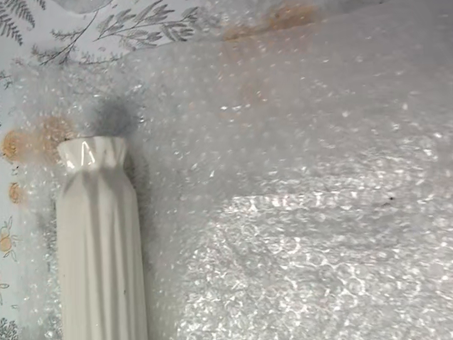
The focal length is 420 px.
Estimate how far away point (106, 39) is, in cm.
36.7
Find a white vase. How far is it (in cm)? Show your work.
Location: (99, 253)
Opposite edges: (59, 284), (142, 279)
Size in pixels = sqrt((142 - 59)^2 + (284 - 279)^2) = 83 px
Physical size: about 5.8 cm
Depth = focal length * physical size / size in pixels = 420 * 5.8 / 83 = 29.3 cm
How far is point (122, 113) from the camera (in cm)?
35.4
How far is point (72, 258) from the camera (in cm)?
29.1
